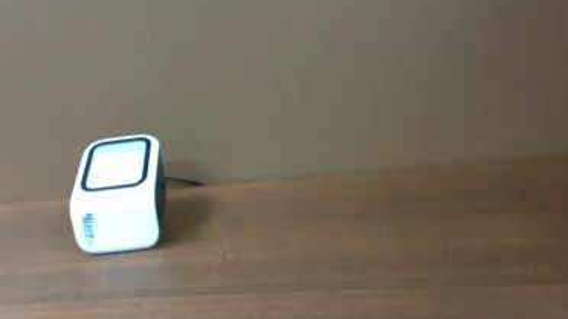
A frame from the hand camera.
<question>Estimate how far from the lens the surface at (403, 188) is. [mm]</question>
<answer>Roughly 581mm.</answer>
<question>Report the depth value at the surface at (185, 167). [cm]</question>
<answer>Roughly 63.4cm.</answer>
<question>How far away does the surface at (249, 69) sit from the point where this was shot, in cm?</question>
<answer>Roughly 58.9cm.</answer>
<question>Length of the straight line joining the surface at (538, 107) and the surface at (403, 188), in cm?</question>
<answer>Roughly 18.8cm.</answer>
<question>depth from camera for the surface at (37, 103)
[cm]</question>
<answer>Roughly 59.7cm.</answer>
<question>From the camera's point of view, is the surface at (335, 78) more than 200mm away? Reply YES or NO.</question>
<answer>YES.</answer>
